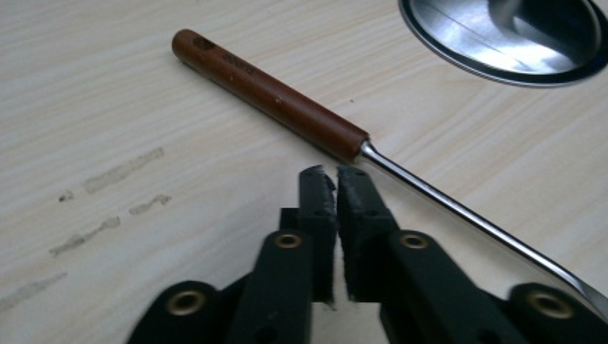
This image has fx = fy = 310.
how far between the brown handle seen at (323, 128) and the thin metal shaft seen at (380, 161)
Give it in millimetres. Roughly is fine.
32 millimetres
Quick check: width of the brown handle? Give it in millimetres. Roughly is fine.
18 millimetres
